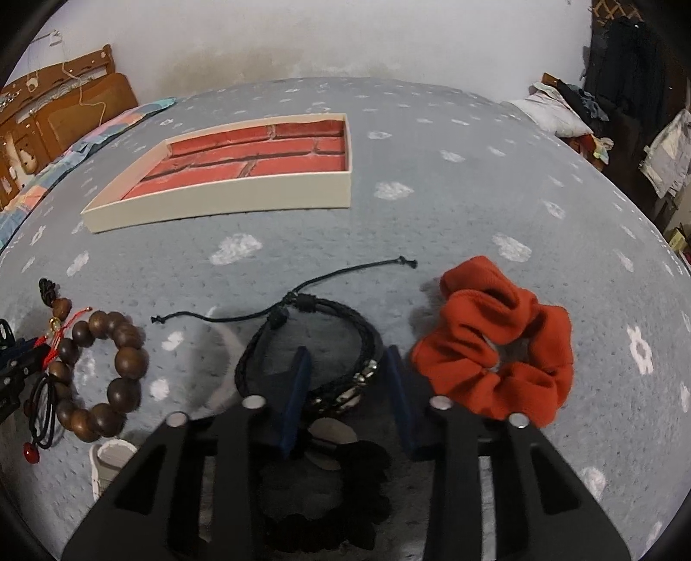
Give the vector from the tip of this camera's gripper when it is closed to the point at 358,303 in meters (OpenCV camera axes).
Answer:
(0.006, -0.025, 0.021)

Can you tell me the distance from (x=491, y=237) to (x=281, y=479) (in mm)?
222

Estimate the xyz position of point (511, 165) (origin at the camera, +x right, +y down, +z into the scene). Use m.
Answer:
(0.264, -0.188, 0.334)

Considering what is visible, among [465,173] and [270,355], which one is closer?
[270,355]

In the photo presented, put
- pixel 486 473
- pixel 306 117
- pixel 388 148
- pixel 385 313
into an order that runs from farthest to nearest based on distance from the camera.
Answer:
pixel 306 117 > pixel 388 148 > pixel 385 313 > pixel 486 473

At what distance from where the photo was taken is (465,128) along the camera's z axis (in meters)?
0.463

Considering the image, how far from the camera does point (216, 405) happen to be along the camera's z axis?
106 mm

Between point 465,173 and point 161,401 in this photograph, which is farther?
point 465,173

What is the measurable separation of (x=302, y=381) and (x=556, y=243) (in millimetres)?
259

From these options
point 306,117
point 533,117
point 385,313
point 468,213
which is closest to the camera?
point 385,313

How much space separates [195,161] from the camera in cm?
32.2

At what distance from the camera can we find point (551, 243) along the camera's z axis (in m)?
0.200

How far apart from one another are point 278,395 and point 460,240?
0.173 m

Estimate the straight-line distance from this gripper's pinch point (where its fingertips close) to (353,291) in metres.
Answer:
0.042

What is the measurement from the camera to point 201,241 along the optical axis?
0.193m

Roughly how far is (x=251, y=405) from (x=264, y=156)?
0.327 metres

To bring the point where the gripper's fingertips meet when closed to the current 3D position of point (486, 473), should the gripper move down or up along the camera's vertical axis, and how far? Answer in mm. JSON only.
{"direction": "down", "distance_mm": 50}

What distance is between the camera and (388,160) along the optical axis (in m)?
0.297

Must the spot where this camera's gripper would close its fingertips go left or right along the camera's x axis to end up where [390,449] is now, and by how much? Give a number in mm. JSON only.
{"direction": "right", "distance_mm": 18}

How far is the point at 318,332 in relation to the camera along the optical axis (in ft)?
0.447

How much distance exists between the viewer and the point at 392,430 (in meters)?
0.103

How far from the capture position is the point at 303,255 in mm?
179

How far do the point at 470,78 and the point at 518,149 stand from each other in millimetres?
1149

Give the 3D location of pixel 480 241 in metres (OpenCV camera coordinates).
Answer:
(0.108, -0.034, 0.194)

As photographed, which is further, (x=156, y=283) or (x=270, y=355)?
(x=156, y=283)

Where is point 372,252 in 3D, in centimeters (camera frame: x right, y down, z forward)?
(1.8, -2.1, 18.1)

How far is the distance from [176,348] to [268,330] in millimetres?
58
